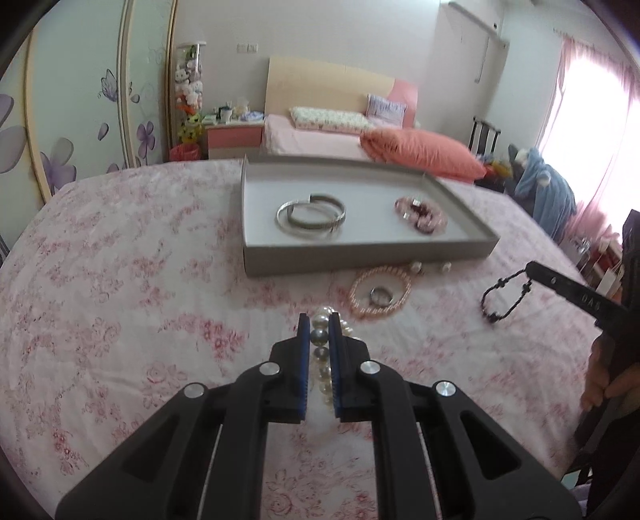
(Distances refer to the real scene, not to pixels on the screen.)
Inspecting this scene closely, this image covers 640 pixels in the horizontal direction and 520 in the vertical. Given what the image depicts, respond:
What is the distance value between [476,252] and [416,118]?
8.624ft

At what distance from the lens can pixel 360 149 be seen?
149.4 cm

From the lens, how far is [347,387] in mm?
69

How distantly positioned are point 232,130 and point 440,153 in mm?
1485

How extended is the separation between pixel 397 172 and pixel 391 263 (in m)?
0.24

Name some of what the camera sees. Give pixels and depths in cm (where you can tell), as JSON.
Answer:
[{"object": "bedspread", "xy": [119, 288], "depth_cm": 16.8}, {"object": "pink pearl bracelet", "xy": [380, 294]}, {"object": "pink bedside cabinet", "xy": [234, 135], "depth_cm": 166.2}, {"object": "white pearl bracelet", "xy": [320, 340]}, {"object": "black bead bracelet", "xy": [505, 296]}, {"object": "shallow grey tray", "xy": [360, 262], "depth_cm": 22.8}]

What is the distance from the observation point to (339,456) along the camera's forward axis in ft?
0.38

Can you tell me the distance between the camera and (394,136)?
1190 millimetres

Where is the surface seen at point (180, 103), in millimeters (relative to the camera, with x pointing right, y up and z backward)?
(-1120, 1278, -1447)

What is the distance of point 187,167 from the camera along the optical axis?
35.3 centimetres

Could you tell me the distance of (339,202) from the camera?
0.30m

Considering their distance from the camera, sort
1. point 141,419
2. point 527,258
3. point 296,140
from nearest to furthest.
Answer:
point 141,419, point 527,258, point 296,140

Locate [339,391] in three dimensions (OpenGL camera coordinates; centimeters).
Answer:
(0.6, -4.1, -6.9)

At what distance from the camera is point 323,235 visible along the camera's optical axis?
0.866 feet

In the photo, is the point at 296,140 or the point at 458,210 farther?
the point at 296,140

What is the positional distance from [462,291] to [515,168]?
2.19 metres

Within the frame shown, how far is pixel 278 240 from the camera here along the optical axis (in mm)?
248

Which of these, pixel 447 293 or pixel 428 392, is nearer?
pixel 428 392
